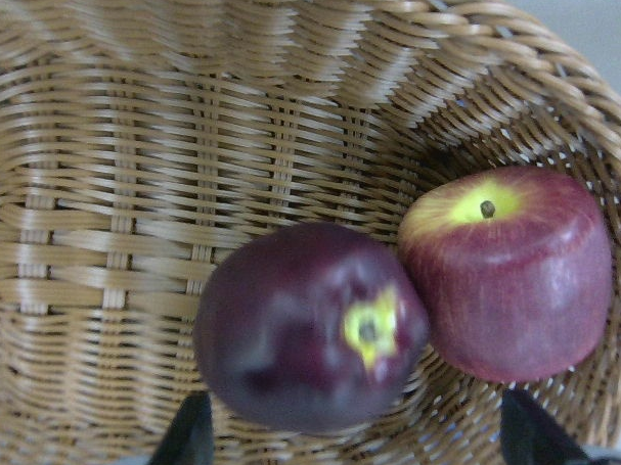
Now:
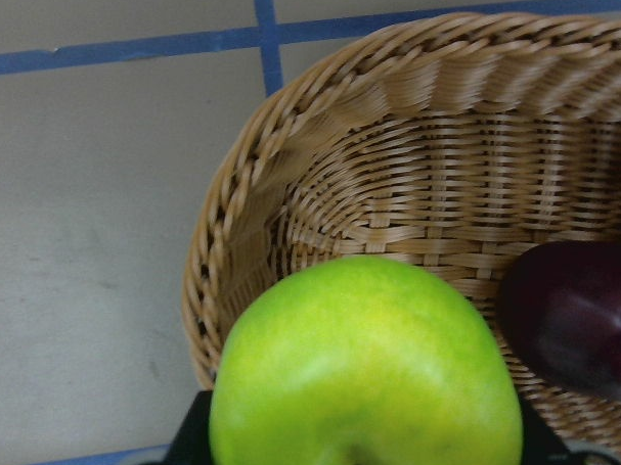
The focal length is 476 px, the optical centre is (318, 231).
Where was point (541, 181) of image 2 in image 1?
[272, 173]
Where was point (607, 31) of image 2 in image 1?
out of view
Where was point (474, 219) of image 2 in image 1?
[178, 212]
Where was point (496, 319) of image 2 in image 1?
[194, 350]
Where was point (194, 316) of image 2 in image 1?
out of view
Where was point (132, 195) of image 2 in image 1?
out of view
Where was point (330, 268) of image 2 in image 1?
out of view
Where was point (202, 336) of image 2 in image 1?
out of view
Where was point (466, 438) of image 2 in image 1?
out of view
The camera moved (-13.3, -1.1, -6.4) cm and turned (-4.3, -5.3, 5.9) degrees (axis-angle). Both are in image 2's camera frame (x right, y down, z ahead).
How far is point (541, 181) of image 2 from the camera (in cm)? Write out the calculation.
Match in image 1: (272, 173)
Lens distortion: small
Without the rotation = (272, 173) rotated by (4.3, 5.3, -5.9) degrees = (308, 140)
Parallax in x = 308 - 541 = -233 px
Pixels from centre = 308 - 318 = -10 px
Depth = (focal length * move right - pixels from centre * move ahead) / parallax = (476 * (-13.3) - (-10) * (-6.4)) / (-233) = (-6330.8 - 64) / (-233) = -6394.8 / (-233) = 27.4 cm
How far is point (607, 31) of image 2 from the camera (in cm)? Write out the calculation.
Match in image 1: out of view, so can't triangulate
Depth by eye ≈ 19.9 cm
